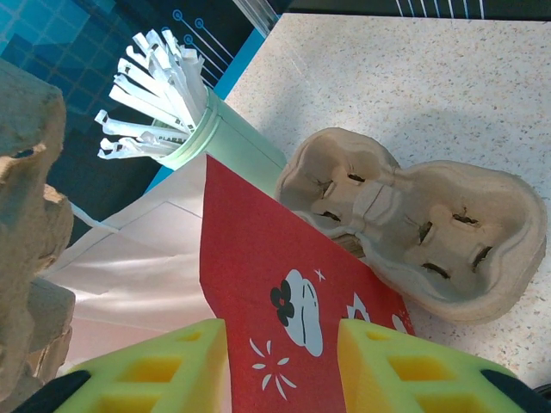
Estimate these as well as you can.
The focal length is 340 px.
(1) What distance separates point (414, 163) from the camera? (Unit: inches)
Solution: 14.5 inches.
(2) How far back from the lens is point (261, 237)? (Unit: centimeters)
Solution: 14.5 centimeters.
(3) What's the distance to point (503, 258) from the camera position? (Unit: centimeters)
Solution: 20.6 centimeters.
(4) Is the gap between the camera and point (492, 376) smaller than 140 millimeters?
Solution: Yes.
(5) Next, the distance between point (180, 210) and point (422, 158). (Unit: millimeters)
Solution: 300 millimeters.
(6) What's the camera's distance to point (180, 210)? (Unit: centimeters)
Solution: 15.1 centimeters.
